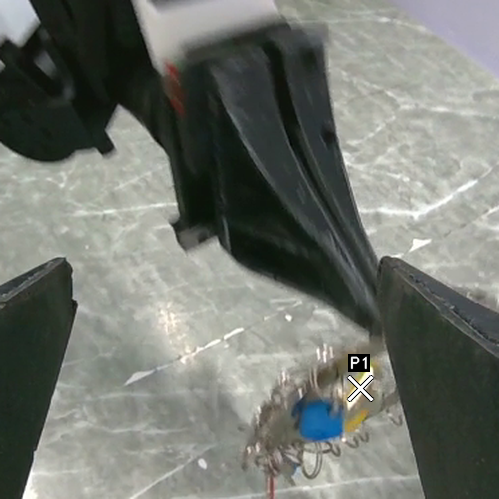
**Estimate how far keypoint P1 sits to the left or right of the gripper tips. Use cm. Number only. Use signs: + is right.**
5.2

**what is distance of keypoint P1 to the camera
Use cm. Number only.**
20.8

